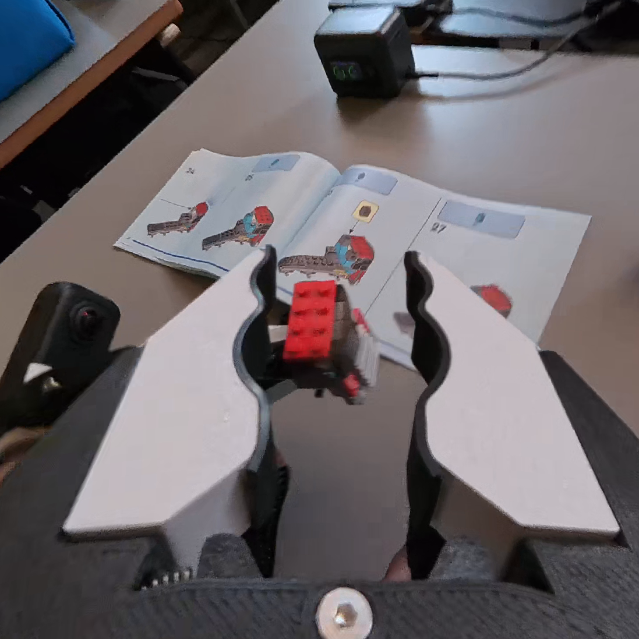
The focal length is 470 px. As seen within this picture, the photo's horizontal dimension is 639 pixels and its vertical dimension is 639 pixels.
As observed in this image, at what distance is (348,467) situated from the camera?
254 mm

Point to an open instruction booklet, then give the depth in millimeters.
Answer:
(350, 215), 328 millimeters

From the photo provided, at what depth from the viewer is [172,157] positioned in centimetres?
50.4

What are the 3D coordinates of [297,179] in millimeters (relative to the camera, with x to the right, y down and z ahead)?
(-16, -114, 370)

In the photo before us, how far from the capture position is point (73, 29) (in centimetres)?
111.1

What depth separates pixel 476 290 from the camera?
278 millimetres

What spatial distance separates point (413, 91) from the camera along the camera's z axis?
0.41m

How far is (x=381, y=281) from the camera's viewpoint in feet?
0.99

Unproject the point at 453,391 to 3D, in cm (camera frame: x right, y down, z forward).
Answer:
(2.5, 1.3, 8.4)

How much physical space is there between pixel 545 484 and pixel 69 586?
64 millimetres

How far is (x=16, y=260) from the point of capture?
509 mm

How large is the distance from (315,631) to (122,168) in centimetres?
56.8

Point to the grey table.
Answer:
[635, 373]

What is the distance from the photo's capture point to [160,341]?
0.318 feet

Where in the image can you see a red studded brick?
(311, 315)
